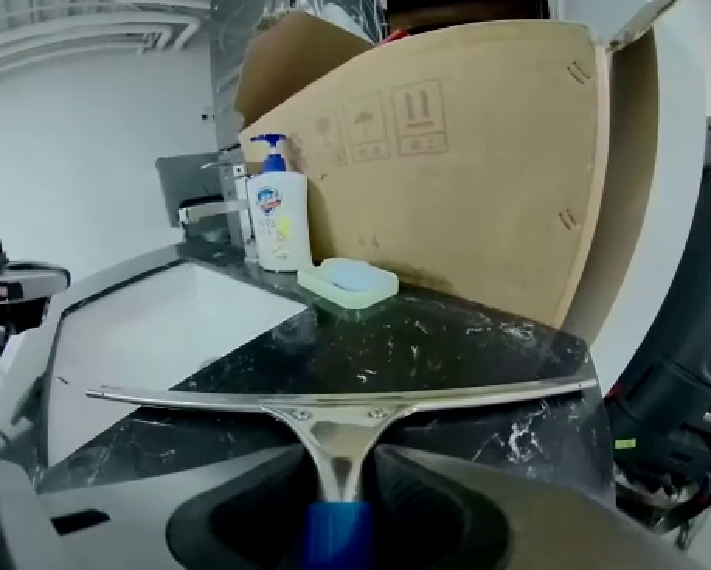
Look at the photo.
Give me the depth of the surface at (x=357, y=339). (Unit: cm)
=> 20.8 cm
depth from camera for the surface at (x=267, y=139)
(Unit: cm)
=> 30.8 cm
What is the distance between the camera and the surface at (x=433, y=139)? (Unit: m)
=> 0.218 m
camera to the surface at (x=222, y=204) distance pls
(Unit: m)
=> 0.344 m
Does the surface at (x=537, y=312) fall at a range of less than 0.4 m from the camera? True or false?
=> true
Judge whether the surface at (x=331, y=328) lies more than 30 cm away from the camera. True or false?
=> false
